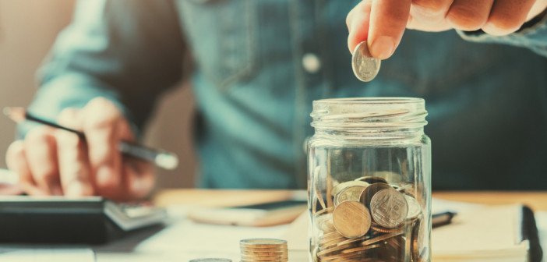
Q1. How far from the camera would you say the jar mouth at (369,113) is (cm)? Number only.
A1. 46.4

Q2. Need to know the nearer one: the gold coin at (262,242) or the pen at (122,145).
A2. gold coin

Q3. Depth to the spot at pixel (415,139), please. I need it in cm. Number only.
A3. 48.0

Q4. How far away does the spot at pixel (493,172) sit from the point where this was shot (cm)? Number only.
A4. 87.0

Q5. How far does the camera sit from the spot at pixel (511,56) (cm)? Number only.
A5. 84.3

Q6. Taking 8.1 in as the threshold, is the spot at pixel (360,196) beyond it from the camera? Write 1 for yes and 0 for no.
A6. 1

